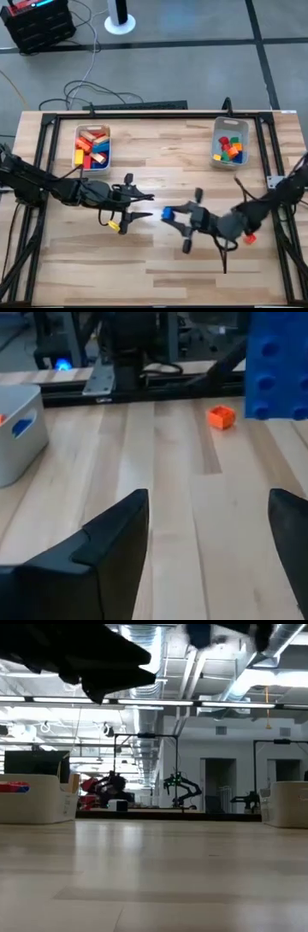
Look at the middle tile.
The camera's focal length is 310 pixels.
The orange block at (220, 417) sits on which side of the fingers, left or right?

right

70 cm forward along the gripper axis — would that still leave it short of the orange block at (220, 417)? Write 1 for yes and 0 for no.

0

